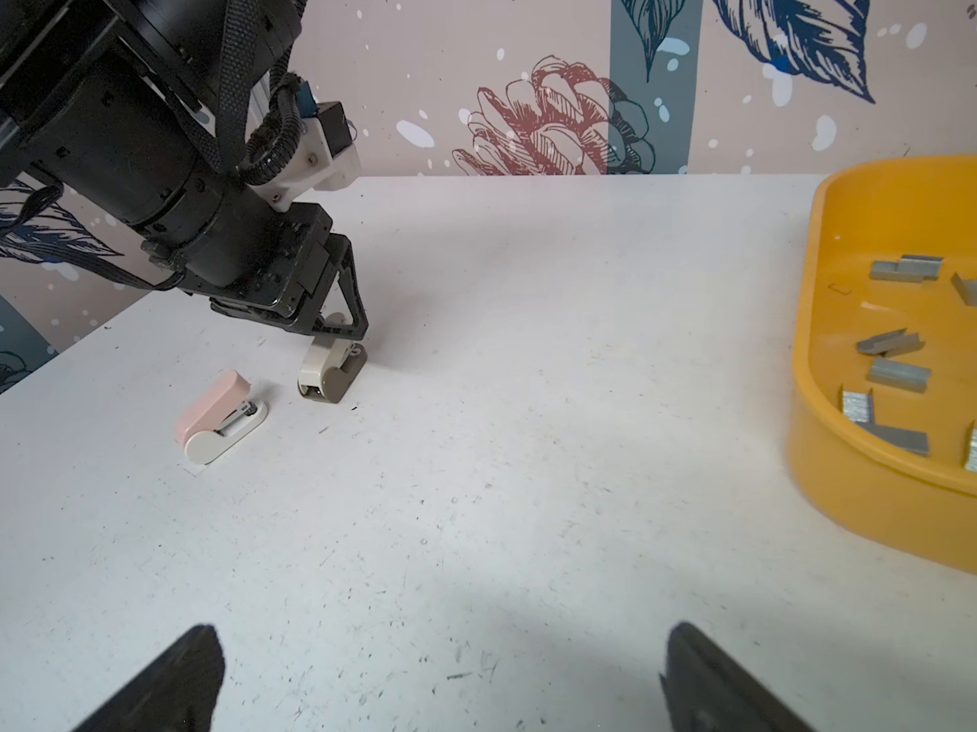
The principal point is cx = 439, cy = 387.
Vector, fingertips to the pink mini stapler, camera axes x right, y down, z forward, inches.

[-6.5, -1.2, 9.8]

